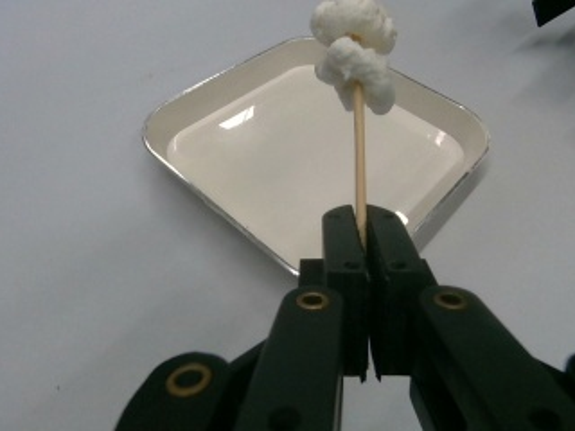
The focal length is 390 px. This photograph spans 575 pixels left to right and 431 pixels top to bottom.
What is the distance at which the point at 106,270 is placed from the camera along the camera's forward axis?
0.587 ft

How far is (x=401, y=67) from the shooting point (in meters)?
0.28

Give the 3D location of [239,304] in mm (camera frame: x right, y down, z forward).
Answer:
(-20, 38, 169)

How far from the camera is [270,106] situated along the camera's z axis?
24.6 cm

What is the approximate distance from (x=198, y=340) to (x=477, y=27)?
0.33 m

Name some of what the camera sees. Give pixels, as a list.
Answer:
- thin wooden skewer [360, 162]

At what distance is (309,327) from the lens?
61 millimetres

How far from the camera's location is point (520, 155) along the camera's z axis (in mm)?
228

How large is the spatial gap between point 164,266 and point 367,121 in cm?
14.6

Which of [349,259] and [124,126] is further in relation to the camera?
[124,126]

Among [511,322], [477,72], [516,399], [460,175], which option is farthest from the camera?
[477,72]

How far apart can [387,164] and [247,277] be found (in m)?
0.10

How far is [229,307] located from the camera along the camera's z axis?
0.552ft

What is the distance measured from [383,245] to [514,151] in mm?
196

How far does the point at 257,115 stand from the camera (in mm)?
241

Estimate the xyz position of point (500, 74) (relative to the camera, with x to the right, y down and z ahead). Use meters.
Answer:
(0.160, -0.106, 0.281)

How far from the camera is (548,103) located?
26.0 cm
